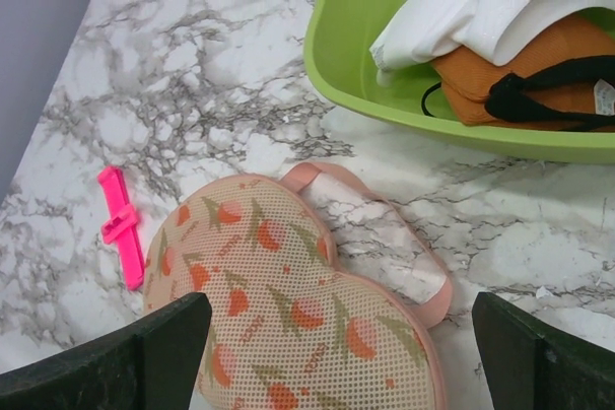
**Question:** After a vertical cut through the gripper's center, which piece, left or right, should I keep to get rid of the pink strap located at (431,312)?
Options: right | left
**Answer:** left

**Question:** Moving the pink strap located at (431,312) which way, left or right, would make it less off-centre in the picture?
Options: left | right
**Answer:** left

